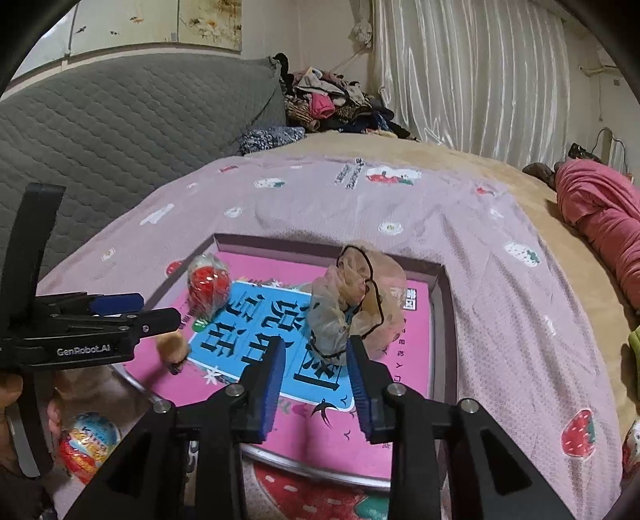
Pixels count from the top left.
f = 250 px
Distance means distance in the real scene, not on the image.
[request] Work out how far point (316,454) is from point (209,160).
[reply] 1037 millimetres
[request] Work out how far point (233,253) is from point (297,484).
[reply] 290 millimetres
[request] Work out how far point (467,133) is from point (344,192).
[reply] 2157 millimetres
[request] Camera distance of point (316,454)?
[reply] 143 millimetres
